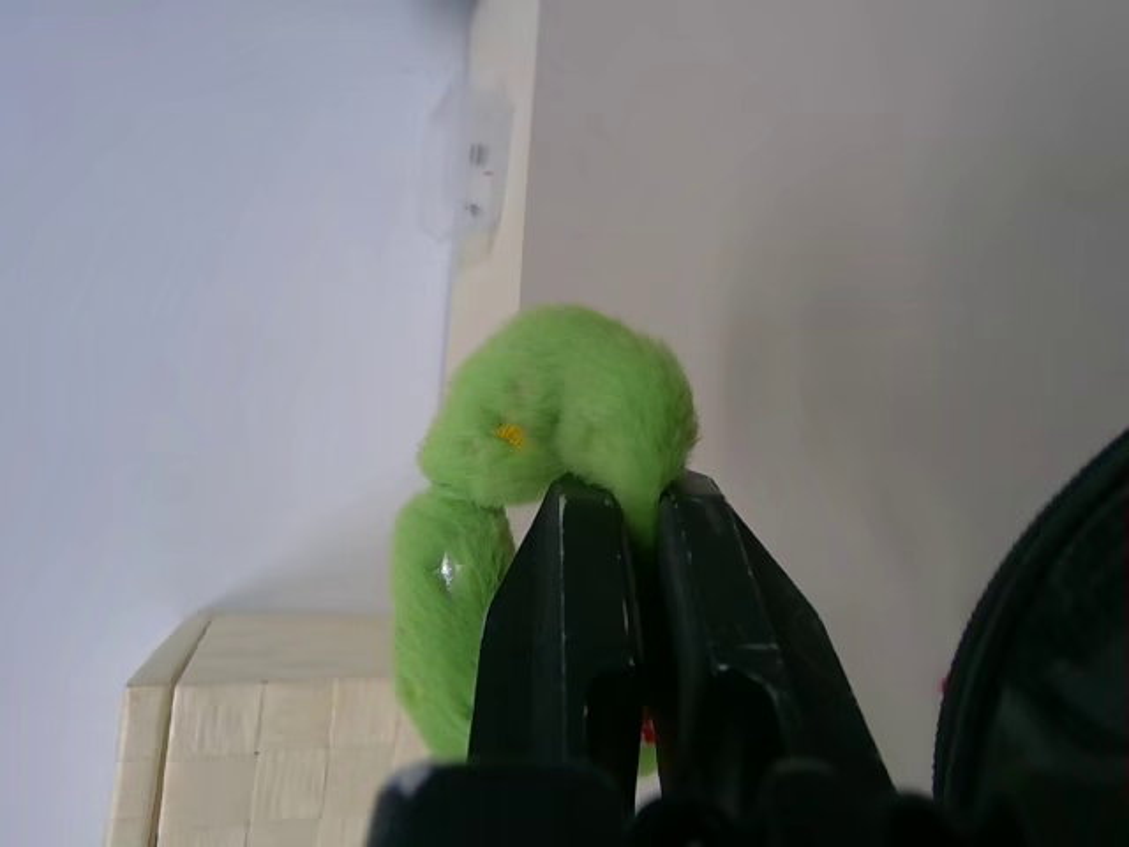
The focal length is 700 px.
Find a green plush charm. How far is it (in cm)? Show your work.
Location: (570, 392)
Edge pixels: (425, 739), (615, 322)
Size in the image = √((615 - 425)² + (739 - 322)²) = 458 px
Actual size ≈ 6.1 cm
Distance from the camera = focal length · actual size / size in the image = 700 · 6.1 / 458 = 9.3 cm
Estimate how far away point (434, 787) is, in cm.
4.9
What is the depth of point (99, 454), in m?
0.508
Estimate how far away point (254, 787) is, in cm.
32.1
